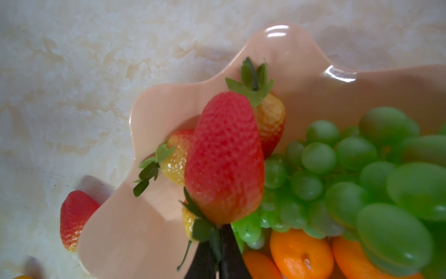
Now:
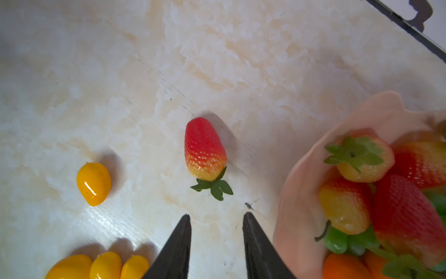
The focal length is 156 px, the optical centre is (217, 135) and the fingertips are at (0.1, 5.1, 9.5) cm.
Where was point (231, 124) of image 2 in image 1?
[108, 177]
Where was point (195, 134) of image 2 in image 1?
[64, 214]
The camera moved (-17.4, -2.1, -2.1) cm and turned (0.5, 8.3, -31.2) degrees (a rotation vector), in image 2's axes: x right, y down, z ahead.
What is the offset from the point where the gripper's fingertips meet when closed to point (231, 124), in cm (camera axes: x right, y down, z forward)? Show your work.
Match in image 1: (108, 177)
Lens distortion: small
Corrected for the turn = (108, 177) rotated by (-0.5, -8.3, 31.2) degrees = (63, 107)
Parallax in x = 63 − 231 = -168 px
Pixels from centre = 63 − 217 = -154 px
Depth = (focal length × move right − pixels from centre × move ahead) / parallax = (156 × (-17.4) − (-154) × (-2.1)) / (-168) = (-2714.4 − 323.4) / (-168) = -3037.8 / (-168) = 18.1 cm
Right of the camera ≈ 1.6 cm
Down from the camera ≈ -1.1 cm
Offset = (right, down, depth) − fingertips = (1.6, -1.1, 18.1) − (0.1, 5.1, 9.5) = (1.5, -6.2, 8.6) cm
If I closed now, would that point be between the fingertips? no
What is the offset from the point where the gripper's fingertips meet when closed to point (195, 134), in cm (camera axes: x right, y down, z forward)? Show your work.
Match in image 1: (64, 214)
Lens distortion: small
Corrected for the turn = (64, 214) rotated by (-0.5, -8.3, 31.2) degrees = (-13, 116)
Parallax in x = -13 − 195 = -208 px
Pixels from centre = -13 − 217 = -230 px
Depth = (focal length × move right − pixels from centre × move ahead) / parallax = (156 × (-17.4) − (-230) × (-2.1)) / (-208) = (-2714.4 − 483) / (-208) = -3197.4 / (-208) = 15.4 cm
Right of the camera = (x − centre x) × depth / focal length = (195 − 217) × 15.4 / 156 = -2.2 cm
Down from the camera = (y − centre y) × depth / focal length = (134 − 135) × 15.4 / 156 = -0.1 cm
Offset = (right, down, depth) − fingertips = (-2.2, -0.1, 15.4) − (0.1, 5.1, 9.5) = (-2.3, -5.2, 5.9) cm
If I closed now, would that point be between the fingertips? no
